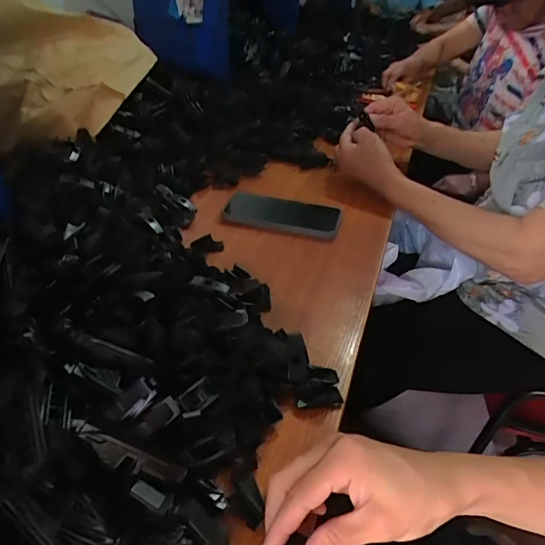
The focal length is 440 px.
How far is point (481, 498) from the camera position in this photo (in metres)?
0.277

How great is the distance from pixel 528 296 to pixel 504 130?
30.1cm

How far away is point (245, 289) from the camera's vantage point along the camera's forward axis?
479mm

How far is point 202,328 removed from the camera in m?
0.389

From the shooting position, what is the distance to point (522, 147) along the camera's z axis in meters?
0.637

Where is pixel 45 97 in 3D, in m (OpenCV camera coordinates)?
(-0.351, -0.270, 0.682)

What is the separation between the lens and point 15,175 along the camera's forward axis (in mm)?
522

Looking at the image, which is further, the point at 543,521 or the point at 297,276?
the point at 297,276

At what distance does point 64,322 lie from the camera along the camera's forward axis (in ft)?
1.203

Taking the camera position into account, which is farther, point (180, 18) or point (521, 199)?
point (180, 18)

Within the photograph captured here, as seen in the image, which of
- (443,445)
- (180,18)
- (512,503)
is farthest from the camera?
(180,18)

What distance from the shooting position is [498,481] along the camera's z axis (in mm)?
281

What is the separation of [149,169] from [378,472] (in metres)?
0.575

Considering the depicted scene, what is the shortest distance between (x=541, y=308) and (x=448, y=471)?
44.4cm

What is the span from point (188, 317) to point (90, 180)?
0.941ft

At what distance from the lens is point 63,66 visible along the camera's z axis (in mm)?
712

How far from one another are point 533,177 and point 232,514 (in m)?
0.568

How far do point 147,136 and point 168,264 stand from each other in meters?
0.387

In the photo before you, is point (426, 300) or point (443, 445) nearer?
point (426, 300)

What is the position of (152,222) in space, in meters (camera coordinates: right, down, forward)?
(-0.152, -0.063, 0.558)

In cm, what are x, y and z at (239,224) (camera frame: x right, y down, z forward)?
(-4.6, -6.6, 60.8)

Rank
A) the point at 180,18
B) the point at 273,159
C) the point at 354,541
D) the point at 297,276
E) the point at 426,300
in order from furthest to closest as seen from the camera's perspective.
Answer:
the point at 180,18 > the point at 273,159 > the point at 426,300 > the point at 297,276 > the point at 354,541

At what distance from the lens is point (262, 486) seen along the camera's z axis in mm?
315
